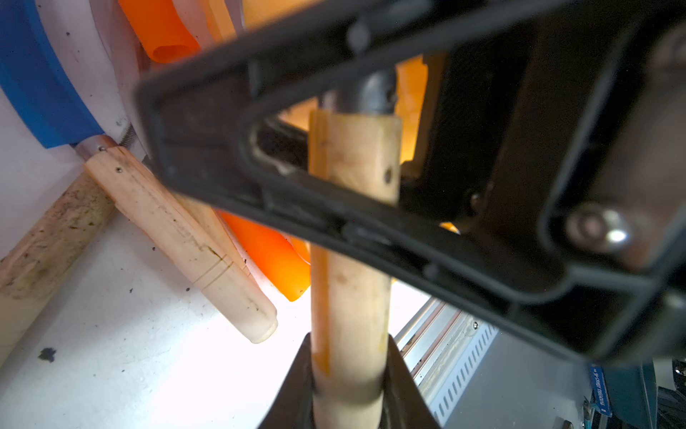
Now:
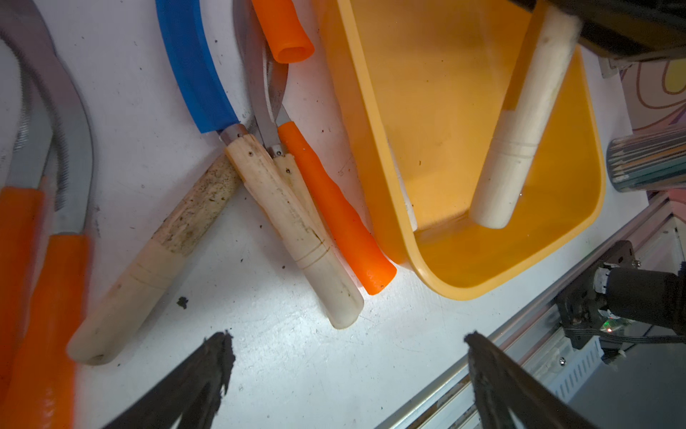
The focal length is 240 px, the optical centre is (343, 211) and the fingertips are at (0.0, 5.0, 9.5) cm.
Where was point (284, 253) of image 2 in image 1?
[181, 275]
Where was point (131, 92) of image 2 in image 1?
out of view
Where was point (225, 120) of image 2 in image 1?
[83, 132]
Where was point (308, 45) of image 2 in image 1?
[192, 43]
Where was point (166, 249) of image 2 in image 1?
[6, 296]
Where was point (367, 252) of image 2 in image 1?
[283, 260]
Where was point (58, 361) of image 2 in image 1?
out of view
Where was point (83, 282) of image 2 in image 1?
out of view
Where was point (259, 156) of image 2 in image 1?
[131, 172]
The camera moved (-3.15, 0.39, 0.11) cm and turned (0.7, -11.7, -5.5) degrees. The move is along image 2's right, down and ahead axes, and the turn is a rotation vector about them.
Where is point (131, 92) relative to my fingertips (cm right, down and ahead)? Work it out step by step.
In image 1: out of view, so can't triangulate
Depth ≈ 15.6 cm
Right of the camera ≈ -13.8 cm
Down from the camera ≈ -7.3 cm
From the fingertips = (right, down, depth) − fingertips = (-13.8, -7.3, 15.6) − (0.0, 5.0, 9.5) = (-13.8, -12.3, 6.1) cm
Is that point where the fingertips would close? no
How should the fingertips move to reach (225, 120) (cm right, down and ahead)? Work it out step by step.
In image 1: (83, 132)
Lens distortion: small
Without the rotation = (83, 132) rotated by (-0.7, 11.7, 5.5) degrees = (179, 129)
Parallax in x = 179 − 225 = -46 px
Pixels from centre = 179 − 343 = -164 px
Depth = (focal length × move right − pixels from centre × move ahead) ÷ parallax = (240 × (-3.15) − (-164) × 0.11) ÷ (-46) = (-756 − (-18.04)) ÷ (-46) = -737.96 ÷ (-46) = 16.0 cm
Right of the camera ≈ -7.8 cm
Down from the camera ≈ -5.7 cm
From the fingertips = (right, down, depth) − fingertips = (-7.8, -5.7, 16.0) − (0.0, 5.0, 9.5) = (-7.8, -10.7, 6.5) cm
Is that point where the fingertips would close? no
